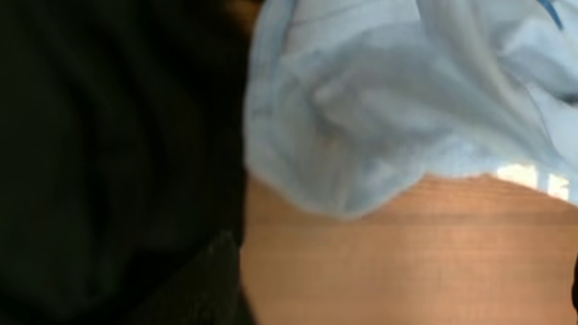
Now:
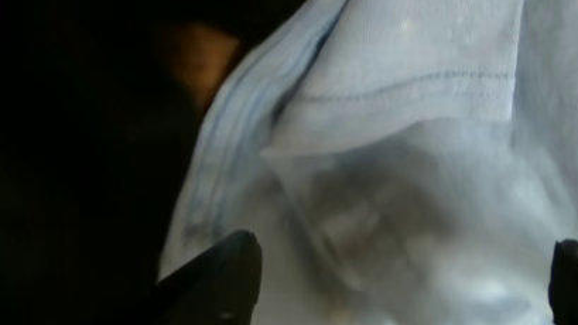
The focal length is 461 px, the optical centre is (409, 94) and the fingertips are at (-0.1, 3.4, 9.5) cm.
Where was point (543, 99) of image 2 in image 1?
[427, 2]
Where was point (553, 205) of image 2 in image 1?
[459, 70]
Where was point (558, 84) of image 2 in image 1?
out of view
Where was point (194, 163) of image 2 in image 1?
[249, 74]
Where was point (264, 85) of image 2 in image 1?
[275, 23]
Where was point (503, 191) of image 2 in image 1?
[427, 65]
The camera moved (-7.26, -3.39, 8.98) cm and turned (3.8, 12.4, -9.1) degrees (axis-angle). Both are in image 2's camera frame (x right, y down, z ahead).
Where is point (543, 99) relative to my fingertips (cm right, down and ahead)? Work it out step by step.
In image 1: (427, 2)
Lens distortion: small
Without the rotation = (427, 2) rotated by (-3.8, -12.4, 9.1) degrees = (339, 29)
Shift in x = 339 - 543 = -204 px
Pixels from centre = 339 - 409 = -70 px
Depth = (focal length * move right - pixels from centre * move ahead) / shift = (461 * (-7.26) - (-70) * 8.98) / (-204) = (-3346.86 - (-628.6)) / (-204) = -2718.26 / (-204) = 13.3 cm
Right of the camera = (x - centre x) * depth / focal length = (543 - 409) * 13.3 / 461 = 3.9 cm
Down from the camera = (y - centre y) * depth / focal length = (99 - 94) * 13.3 / 461 = 0.1 cm
From the fingertips = (right, down, depth) - fingertips = (3.9, 0.1, 13.3) - (-0.1, 3.4, 9.5) = (4.0, -3.3, 3.8) cm
Would the fingertips close on that exact spot? no
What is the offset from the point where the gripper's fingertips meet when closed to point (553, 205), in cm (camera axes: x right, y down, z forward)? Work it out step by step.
In image 1: (459, 70)
Lens distortion: small
Without the rotation = (459, 70) rotated by (-3.8, -12.4, 9.1) degrees = (360, 101)
Shift in x = 360 - 553 = -193 px
Pixels from centre = 360 - 409 = -49 px
Depth = (focal length * move right - pixels from centre * move ahead) / shift = (461 * (-7.26) - (-49) * 8.98) / (-193) = (-3346.86 - (-440.02)) / (-193) = -2906.84 / (-193) = 15.1 cm
Right of the camera = (x - centre x) * depth / focal length = (553 - 409) * 15.1 / 461 = 4.7 cm
Down from the camera = (y - centre y) * depth / focal length = (205 - 94) * 15.1 / 461 = 3.6 cm
From the fingertips = (right, down, depth) - fingertips = (4.7, 3.6, 15.1) - (-0.1, 3.4, 9.5) = (4.8, 0.2, 5.6) cm
Would the fingertips close on that exact spot? no
